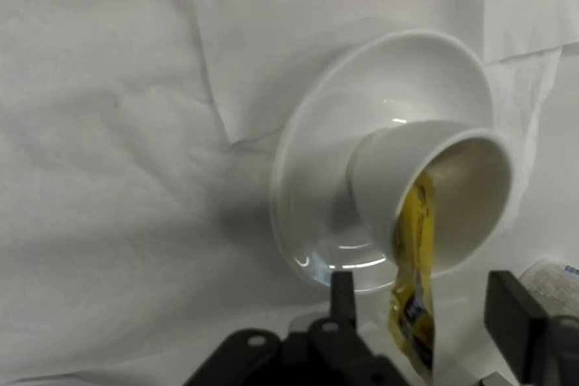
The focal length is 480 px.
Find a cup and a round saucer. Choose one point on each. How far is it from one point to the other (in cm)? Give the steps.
Cup: at (462, 171), depth ≈ 20.5 cm
Round saucer: at (407, 77), depth ≈ 19.6 cm
Gap in the image plane ≈ 4.5 cm
Depth gap = 20.5 - 19.6 = 0.9 cm
Straight-line distance = √(gap in the image plane² + depth gap²) = √(4.5² + 0.9²) = 4.6 cm
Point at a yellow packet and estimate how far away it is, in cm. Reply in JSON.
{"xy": [410, 315], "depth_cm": 14.7}
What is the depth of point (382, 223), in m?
0.179
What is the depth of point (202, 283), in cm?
20.2
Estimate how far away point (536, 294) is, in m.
0.344
